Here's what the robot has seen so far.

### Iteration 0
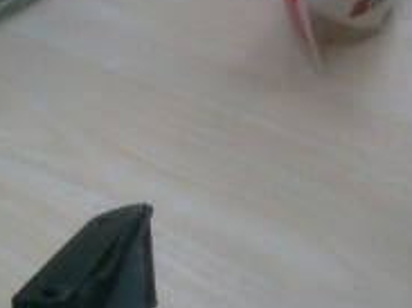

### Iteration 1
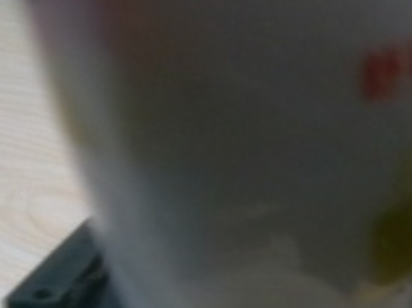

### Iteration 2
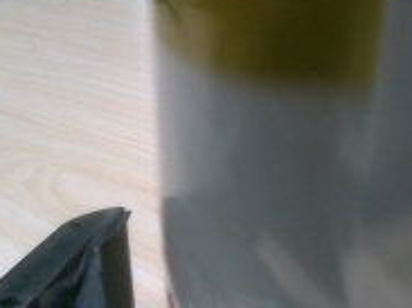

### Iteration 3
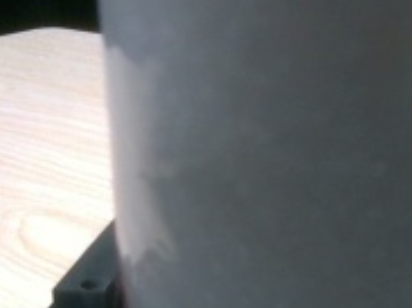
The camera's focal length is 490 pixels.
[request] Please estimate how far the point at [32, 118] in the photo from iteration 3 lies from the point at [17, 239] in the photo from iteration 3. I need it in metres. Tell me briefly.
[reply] My estimate is 0.162 m.
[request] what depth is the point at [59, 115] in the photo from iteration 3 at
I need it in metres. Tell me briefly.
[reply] Roughly 0.388 m.
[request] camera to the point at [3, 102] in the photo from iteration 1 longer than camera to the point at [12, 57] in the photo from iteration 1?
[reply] no
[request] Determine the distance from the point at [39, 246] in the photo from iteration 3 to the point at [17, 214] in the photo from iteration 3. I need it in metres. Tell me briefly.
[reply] Estimated: 0.035 m.
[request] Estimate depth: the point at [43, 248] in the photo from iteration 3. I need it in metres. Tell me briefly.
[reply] 0.232 m, roughly.
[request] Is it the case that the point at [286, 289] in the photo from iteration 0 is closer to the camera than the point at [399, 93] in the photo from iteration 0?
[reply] yes
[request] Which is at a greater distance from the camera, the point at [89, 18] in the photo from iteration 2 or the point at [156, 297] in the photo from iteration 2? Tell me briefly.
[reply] The point at [89, 18] in the photo from iteration 2.
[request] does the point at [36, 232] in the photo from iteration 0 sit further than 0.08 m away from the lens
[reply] yes
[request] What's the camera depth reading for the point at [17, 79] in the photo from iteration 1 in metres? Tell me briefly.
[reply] It's about 0.403 m away.
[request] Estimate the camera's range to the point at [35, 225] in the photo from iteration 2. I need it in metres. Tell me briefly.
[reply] It's roughly 0.240 m from the lens.
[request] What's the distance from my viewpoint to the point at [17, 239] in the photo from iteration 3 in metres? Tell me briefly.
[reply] The camera is 0.239 m from the point at [17, 239] in the photo from iteration 3.
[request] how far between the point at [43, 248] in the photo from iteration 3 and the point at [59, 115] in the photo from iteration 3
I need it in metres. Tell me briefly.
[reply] Straight line: 0.175 m.
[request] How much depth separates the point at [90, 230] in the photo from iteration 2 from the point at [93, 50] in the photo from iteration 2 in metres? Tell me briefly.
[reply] The gap is 0.365 m.
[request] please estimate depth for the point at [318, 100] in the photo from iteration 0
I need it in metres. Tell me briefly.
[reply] Maybe 0.203 m.
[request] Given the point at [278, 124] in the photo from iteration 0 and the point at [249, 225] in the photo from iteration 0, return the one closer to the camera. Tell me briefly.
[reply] The point at [249, 225] in the photo from iteration 0, I think.
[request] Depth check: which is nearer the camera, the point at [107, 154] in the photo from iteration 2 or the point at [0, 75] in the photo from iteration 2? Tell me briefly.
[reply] Going with the point at [107, 154] in the photo from iteration 2.
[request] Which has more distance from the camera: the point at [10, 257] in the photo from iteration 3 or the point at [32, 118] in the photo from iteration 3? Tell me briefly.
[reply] The point at [32, 118] in the photo from iteration 3 lies farther out.
